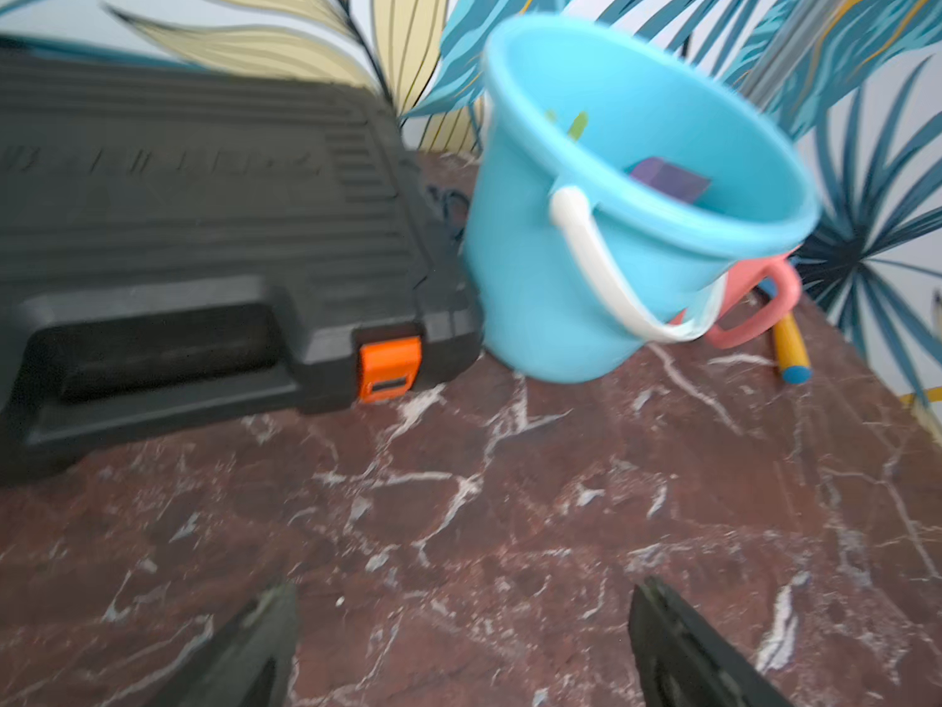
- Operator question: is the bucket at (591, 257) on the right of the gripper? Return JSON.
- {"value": true}
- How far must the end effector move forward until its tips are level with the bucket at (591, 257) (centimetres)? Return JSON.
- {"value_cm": 13.9}
